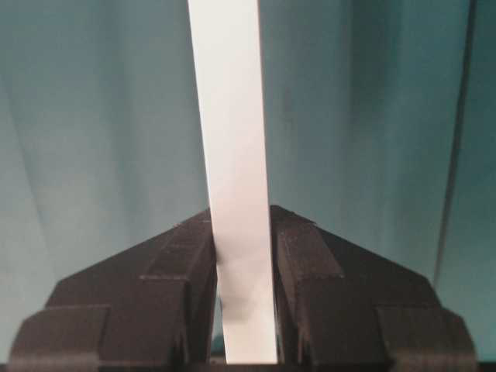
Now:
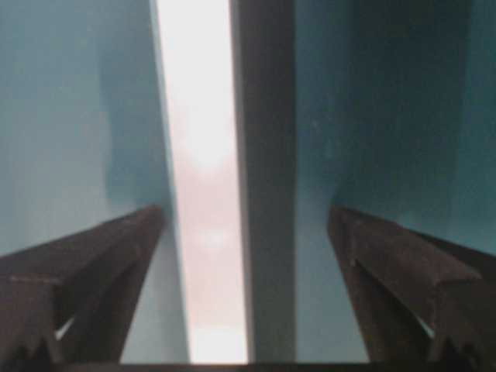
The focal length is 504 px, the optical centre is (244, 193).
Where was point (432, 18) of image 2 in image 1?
out of view
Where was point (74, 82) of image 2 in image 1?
[157, 18]
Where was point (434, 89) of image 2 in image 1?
[313, 21]
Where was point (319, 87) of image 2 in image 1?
[265, 20]
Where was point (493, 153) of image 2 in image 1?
[340, 50]
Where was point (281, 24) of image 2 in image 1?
out of view
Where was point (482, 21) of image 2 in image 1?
out of view
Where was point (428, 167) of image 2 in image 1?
[313, 57]
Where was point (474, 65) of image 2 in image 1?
[330, 11]
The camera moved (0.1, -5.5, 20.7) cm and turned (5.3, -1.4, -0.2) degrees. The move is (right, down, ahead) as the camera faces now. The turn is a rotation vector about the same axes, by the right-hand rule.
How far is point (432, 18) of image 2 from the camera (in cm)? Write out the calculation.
Match in image 1: out of view, so can't triangulate
Depth by eye ~ 14.2 cm
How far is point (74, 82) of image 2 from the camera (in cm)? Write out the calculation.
Match in image 1: (157, 18)
Lens distortion: small
Corrected for the turn = (157, 18) rotated by (-5.3, 1.4, 0.2) degrees = (172, 69)
Disparity in x = 172 - 74 = 98 px
Pixels from centre = 172 - 244 = -72 px
Depth = (focal length * move right - pixels from centre * move ahead) / disparity = (504 * 0.1 - (-72) * 20.7) / 98 = (50.4 - (-1490.4)) / 98 = 1540.8 / 98 = 15.7 cm
